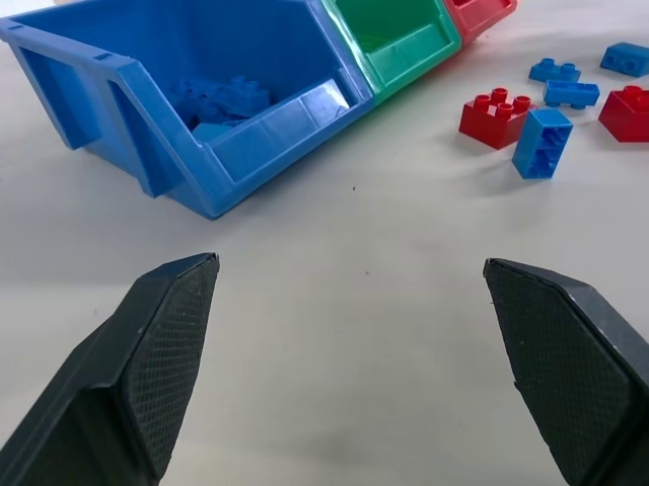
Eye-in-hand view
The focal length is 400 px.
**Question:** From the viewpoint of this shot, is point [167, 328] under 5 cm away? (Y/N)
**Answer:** N.

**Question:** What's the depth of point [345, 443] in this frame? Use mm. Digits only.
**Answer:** 123

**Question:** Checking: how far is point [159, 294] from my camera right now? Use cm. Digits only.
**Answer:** 7.1

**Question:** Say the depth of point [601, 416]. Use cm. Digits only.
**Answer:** 6.2

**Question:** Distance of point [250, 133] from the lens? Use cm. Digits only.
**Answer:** 19.4

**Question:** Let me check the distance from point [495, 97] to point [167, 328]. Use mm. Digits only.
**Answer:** 263

